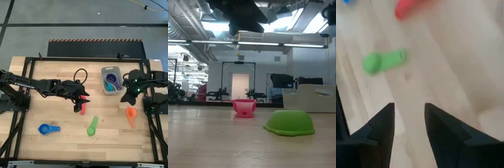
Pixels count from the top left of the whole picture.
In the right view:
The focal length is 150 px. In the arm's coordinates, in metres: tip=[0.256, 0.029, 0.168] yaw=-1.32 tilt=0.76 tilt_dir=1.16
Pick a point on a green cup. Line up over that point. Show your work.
Green cup: pixel (382, 61)
Spot straight below the gripper: (469, 100)
Error right in the picture ≈ -0.191 m
Error up in the picture ≈ 0.089 m
Picture right, in the arm's axes = (cos(yaw), sin(yaw)) = (cos(-1.32), sin(-1.32)) = (0.248, -0.969)
Picture up, in the arm's axes = (-sin(yaw), cos(yaw)) = (0.969, 0.248)
Move = error right × picture right + error up × picture up = -0.191 × (0.248, -0.969) + 0.089 × (0.969, 0.248) = (0.039, 0.207) m
Goal = tip + move = (0.256, 0.029) + (0.039, 0.207) = (0.295, 0.236) m
Distance to move = √(0.039² + 0.207²) = 0.211 m
Lined up to begin with (within 0.02 m)? 0.211 ≥ 0.02, so no
